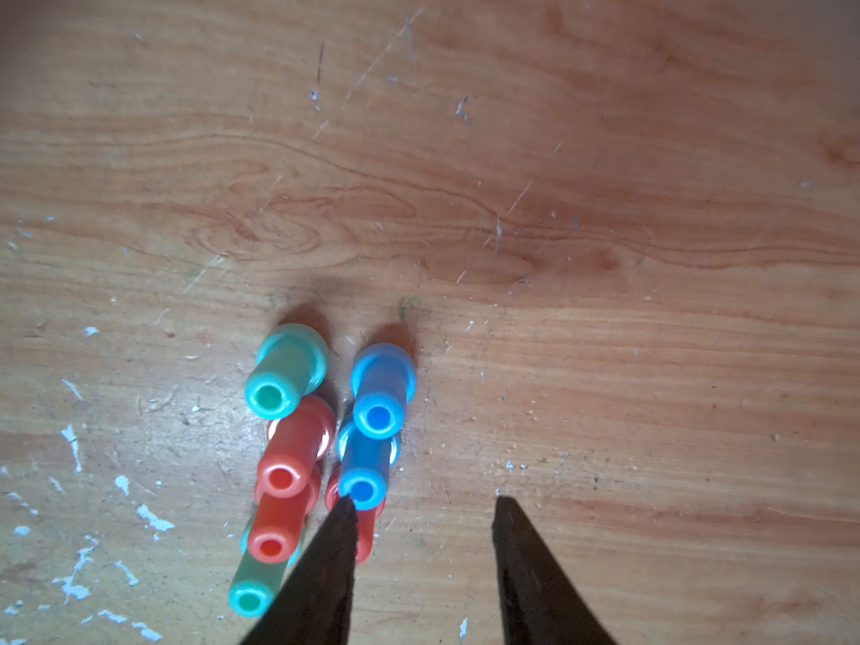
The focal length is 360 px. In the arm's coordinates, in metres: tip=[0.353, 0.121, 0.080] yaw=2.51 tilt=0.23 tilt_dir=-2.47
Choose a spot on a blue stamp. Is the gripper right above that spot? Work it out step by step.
Blue stamp: at (368, 468)
Spot straight below the gripper: (421, 400)
Error right in the picture ~ -0.019 m
Error up in the picture ~ -0.006 m
Picture right, in the arm's axes = (cos(yaw), sin(yaw)) = (cos(2.51), sin(2.51)) = (-0.807, 0.590)
Picture up, in the arm's axes = (-sin(yaw), cos(yaw)) = (-0.590, -0.807)
Move = error right * picture right + error up * picture up = -0.019 * (-0.807, 0.590) + (-0.006) * (-0.590, -0.807) = (0.019, -0.006) m
Goal = tip + move = (0.353, 0.121) + (0.019, -0.006) = (0.372, 0.115) m
Distance to move = sqrt(0.019**2 + (-0.006)**2) = 0.01992 m
Lined up (within 0.02 m)? 0.01992 < 0.02, so yes
